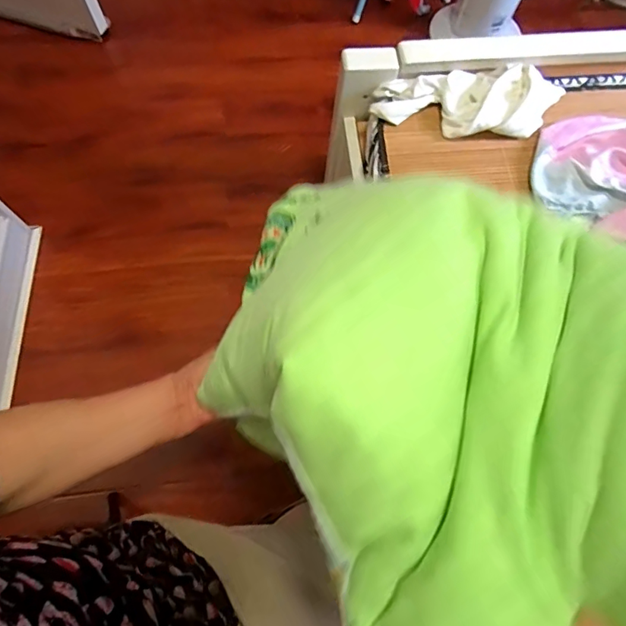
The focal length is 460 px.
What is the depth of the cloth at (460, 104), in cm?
79.5
